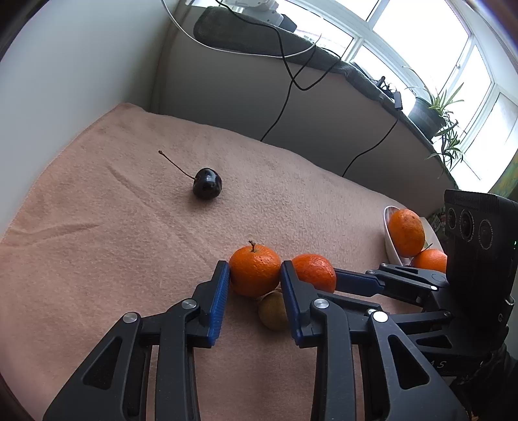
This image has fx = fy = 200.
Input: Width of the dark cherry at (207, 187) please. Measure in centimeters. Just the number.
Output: 2.6
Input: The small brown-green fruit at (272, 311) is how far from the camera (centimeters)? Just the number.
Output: 11.5
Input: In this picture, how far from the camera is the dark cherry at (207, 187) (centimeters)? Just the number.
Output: 16.3
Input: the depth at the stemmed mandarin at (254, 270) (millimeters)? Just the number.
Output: 115
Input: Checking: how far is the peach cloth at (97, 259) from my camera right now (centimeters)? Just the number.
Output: 9.9
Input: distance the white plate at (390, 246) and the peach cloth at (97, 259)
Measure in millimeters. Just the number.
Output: 297
